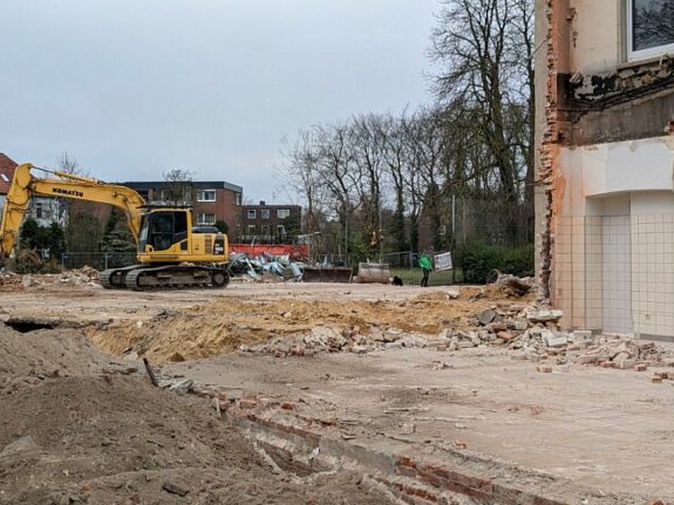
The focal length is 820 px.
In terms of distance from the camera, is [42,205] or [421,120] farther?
[42,205]

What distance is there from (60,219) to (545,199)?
40219 mm

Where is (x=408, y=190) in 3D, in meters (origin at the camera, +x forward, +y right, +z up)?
(45.64, 3.87, 3.42)

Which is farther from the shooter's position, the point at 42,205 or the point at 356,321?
the point at 42,205

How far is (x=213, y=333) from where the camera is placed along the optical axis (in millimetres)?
12452

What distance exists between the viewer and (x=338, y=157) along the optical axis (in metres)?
46.7

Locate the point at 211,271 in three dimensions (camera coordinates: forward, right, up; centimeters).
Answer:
(2742, -424, -64)

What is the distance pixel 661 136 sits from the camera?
11.9 meters

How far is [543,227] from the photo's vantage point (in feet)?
43.8

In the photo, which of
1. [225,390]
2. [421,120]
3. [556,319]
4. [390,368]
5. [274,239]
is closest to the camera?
[225,390]

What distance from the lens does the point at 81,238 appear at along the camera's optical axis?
42.7 meters

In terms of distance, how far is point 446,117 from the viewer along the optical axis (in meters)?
32.7

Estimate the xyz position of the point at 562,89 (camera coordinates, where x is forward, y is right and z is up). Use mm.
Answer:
(12988, 3430, 2506)

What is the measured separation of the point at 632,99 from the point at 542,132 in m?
1.45

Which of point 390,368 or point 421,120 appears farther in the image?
point 421,120

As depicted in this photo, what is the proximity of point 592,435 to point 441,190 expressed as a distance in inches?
1213

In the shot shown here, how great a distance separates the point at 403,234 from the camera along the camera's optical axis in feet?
148

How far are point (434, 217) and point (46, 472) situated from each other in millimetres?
34573

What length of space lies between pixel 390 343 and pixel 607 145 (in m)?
4.34

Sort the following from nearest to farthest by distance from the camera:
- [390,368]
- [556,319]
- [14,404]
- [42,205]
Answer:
[14,404] < [390,368] < [556,319] < [42,205]

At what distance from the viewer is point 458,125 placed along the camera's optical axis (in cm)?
3155

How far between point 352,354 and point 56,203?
43.6 meters

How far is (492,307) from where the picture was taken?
15031 millimetres
